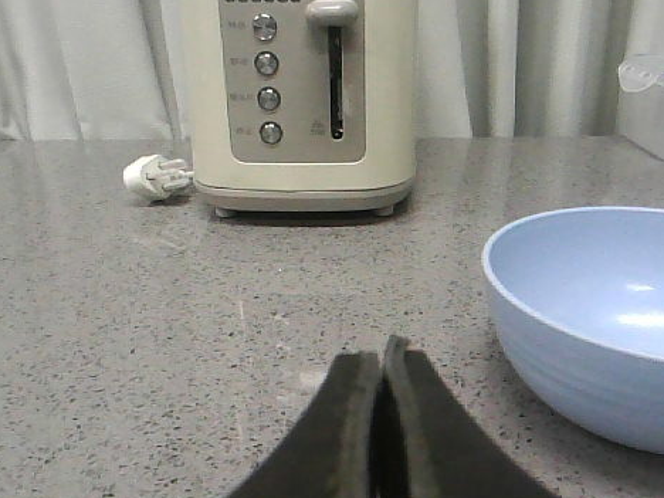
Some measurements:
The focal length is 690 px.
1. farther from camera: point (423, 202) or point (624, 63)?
Point (624, 63).
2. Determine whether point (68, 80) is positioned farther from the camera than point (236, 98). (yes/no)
Yes.
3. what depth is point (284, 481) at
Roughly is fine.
7 cm.
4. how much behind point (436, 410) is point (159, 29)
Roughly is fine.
56 cm.
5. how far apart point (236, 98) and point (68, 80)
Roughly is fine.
33 cm.
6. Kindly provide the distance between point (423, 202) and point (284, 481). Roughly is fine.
43 cm.
